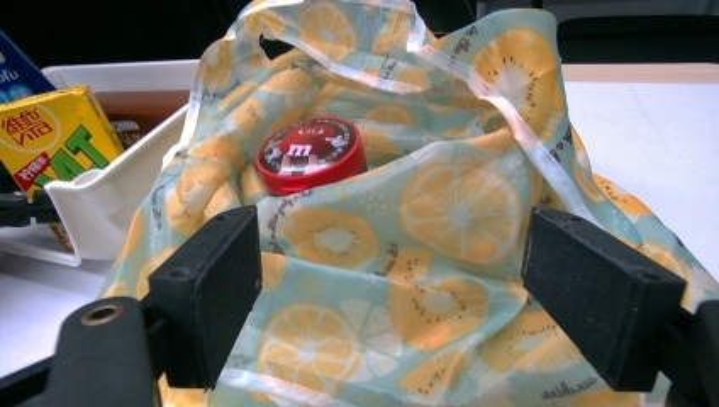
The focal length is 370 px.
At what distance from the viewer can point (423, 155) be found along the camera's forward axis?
15.6cm

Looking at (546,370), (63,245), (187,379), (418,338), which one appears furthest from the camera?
(63,245)

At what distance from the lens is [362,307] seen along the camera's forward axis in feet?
0.552

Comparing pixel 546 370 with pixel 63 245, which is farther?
pixel 63 245

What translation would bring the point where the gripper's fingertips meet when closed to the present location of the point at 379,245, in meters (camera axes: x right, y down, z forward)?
(0.001, 0.014, 0.068)

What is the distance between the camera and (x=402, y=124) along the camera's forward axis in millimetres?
286

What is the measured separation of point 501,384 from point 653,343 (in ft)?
0.277

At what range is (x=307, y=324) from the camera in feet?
0.571

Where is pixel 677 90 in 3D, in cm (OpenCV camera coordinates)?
(28.6, -10.1, 32.8)

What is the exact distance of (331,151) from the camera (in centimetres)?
20.9

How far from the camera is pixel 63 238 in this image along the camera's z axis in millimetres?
290

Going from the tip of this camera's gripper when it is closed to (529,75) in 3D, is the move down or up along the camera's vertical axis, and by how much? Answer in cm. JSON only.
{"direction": "up", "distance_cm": 6.0}

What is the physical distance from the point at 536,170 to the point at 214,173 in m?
0.180

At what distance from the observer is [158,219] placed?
0.700 ft

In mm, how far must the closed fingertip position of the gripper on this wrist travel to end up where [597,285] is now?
56

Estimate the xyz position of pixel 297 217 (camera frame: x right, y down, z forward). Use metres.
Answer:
(-0.030, 0.007, 0.182)

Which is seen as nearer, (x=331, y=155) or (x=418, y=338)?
(x=418, y=338)

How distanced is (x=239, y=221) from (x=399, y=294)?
3.83 inches

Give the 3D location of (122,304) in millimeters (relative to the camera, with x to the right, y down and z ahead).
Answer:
(-40, 17, 63)

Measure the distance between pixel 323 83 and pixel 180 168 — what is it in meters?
0.124

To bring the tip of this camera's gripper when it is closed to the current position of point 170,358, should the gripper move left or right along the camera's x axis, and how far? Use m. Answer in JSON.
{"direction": "left", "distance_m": 0.043}

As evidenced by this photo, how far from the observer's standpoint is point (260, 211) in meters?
0.196

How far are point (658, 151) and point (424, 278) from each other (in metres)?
0.229

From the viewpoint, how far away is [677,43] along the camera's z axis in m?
0.848

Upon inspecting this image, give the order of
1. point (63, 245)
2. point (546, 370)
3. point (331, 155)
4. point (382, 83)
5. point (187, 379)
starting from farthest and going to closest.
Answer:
1. point (63, 245)
2. point (382, 83)
3. point (331, 155)
4. point (546, 370)
5. point (187, 379)

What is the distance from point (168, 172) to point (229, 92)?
0.260 ft

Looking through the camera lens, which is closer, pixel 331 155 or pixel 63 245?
pixel 331 155
